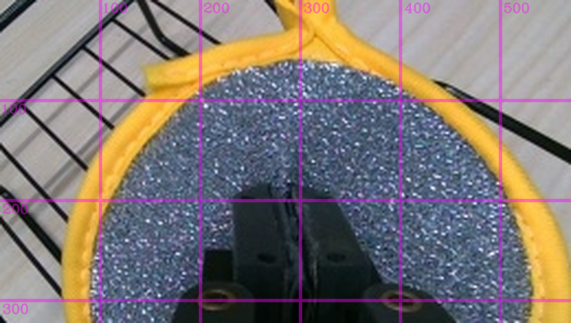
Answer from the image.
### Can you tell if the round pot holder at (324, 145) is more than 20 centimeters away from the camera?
nope

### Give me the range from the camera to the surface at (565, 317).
around 10.3 centimeters

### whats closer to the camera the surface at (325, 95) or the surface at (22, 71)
the surface at (325, 95)

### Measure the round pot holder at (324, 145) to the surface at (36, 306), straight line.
around 14.5 centimeters

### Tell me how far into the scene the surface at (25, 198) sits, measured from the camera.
around 20.9 centimeters

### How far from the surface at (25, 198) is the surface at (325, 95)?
around 16.0 centimeters

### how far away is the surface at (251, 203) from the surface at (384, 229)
around 3.3 centimeters

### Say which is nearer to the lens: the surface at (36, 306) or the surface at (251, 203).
the surface at (251, 203)

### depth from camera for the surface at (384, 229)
around 11.4 centimeters

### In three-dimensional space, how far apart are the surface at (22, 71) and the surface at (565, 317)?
around 25.5 centimeters

